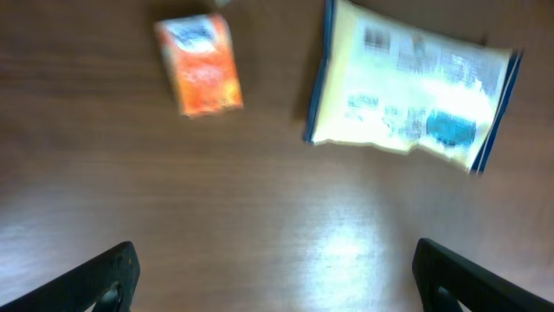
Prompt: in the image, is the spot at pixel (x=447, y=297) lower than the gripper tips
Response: yes

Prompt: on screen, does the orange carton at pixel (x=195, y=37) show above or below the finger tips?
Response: above

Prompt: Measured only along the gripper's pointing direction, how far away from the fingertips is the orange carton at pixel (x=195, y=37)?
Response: 17.2 centimetres

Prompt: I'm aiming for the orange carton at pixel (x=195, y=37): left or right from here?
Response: left

